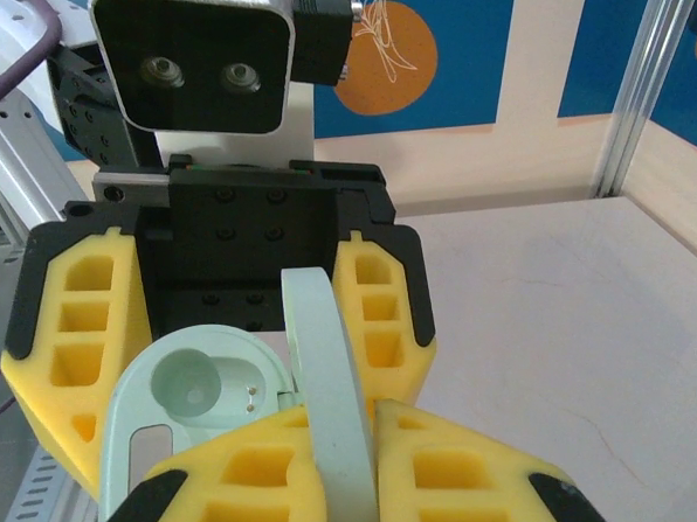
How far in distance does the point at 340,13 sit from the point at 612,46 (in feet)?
2.487

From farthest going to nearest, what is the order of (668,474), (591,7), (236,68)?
(591,7) → (668,474) → (236,68)

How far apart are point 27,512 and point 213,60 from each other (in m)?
0.491

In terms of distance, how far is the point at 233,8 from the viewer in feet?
0.299

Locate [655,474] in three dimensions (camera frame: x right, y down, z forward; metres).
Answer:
(0.282, 0.197, 0.420)

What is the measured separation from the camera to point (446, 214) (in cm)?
77.7

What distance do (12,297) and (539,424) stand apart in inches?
27.57

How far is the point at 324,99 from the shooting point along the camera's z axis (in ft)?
2.270

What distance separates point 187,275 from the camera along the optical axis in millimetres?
153

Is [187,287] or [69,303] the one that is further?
[187,287]

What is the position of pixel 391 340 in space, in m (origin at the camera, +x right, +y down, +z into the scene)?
(0.011, 0.021, 0.124)

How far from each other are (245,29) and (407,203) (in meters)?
0.747

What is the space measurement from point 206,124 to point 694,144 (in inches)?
31.03

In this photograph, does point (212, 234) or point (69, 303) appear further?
point (212, 234)

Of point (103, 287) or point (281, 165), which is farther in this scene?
point (281, 165)

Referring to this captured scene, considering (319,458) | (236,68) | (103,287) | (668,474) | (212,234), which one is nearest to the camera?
(319,458)

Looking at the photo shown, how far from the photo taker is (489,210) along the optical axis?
30.83 inches

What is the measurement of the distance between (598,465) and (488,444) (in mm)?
447

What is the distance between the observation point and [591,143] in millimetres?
802

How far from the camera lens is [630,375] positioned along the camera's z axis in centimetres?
50.6

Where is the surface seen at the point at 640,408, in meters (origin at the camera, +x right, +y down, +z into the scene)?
(0.304, 0.154, 0.474)

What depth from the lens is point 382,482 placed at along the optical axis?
6.2cm

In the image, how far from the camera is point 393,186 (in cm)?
80.3
